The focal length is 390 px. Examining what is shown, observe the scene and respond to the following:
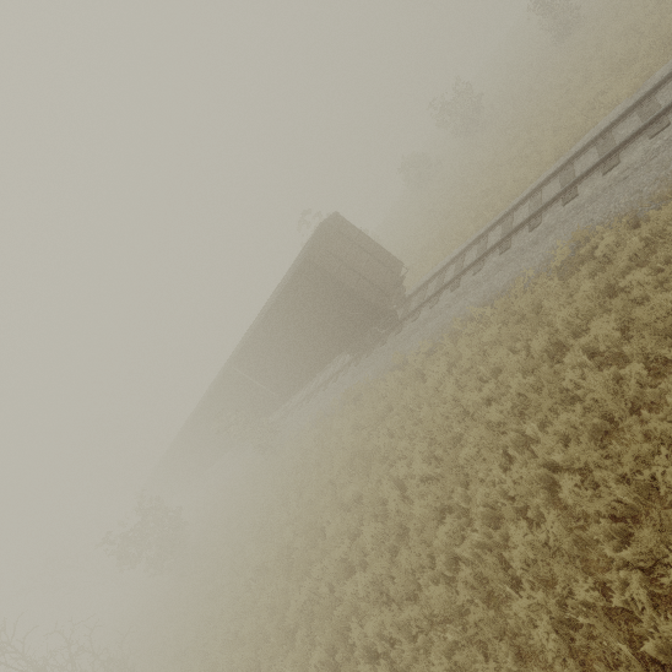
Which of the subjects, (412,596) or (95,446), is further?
(95,446)

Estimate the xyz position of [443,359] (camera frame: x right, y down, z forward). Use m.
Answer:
(3.27, 0.76, 12.20)

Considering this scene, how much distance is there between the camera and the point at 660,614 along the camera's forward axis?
4587 millimetres

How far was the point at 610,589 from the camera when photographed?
5.14m

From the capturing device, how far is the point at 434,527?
8.05 m

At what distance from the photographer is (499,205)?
618 inches

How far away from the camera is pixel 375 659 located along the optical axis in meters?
7.60

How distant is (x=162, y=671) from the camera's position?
16236mm

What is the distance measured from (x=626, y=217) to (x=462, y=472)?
632 cm

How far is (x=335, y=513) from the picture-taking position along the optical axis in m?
12.0

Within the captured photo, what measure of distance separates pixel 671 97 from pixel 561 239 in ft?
12.4

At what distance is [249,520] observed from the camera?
1862 cm

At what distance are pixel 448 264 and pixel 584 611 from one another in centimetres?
1208

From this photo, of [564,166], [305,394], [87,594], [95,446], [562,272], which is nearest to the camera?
[562,272]

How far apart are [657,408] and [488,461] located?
289 cm

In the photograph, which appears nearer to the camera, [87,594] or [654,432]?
[654,432]

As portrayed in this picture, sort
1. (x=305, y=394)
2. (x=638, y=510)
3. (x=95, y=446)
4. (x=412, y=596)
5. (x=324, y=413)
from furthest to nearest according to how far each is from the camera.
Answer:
(x=95, y=446) > (x=305, y=394) > (x=324, y=413) > (x=412, y=596) > (x=638, y=510)

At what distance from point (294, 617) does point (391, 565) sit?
3.64 meters

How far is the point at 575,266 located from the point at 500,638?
796 cm

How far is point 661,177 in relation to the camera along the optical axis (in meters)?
8.53

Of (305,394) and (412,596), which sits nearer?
(412,596)

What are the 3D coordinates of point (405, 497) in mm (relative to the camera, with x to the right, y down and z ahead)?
(1770, 4170, 10080)
